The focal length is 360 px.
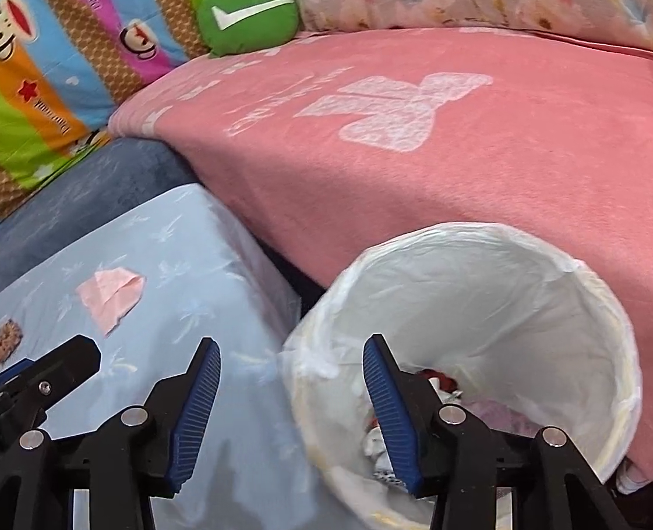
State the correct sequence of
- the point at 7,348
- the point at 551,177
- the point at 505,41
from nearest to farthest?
the point at 551,177, the point at 7,348, the point at 505,41

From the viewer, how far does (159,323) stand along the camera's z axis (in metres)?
0.318

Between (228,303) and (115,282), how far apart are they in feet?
0.556

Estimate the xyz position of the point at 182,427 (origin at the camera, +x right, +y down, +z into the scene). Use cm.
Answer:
(-3.3, 3.9, 7.4)

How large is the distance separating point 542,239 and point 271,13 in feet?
3.729

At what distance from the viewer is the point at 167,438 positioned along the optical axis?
69 millimetres

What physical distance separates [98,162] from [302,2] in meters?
0.820

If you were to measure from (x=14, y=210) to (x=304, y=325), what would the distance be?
104.0cm

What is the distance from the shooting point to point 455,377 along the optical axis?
40.0cm

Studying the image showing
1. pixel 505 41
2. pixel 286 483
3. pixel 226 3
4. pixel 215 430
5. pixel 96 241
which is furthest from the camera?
pixel 226 3

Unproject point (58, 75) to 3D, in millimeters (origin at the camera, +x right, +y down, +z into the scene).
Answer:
(-743, -544, 704)

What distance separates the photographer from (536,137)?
1.091ft

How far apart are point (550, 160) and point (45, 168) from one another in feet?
3.862

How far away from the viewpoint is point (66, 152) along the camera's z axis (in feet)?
2.762

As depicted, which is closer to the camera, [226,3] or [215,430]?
[215,430]

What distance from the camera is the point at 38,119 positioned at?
0.712 m

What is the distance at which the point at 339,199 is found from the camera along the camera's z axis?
16.18 inches

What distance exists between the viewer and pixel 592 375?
216 millimetres

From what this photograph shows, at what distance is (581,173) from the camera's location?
27.6 centimetres

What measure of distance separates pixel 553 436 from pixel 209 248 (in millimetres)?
372

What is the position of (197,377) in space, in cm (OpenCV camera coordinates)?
(-3.5, 3.2, 9.2)

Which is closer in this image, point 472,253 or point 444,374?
point 472,253

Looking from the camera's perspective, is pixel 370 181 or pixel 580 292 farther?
pixel 370 181
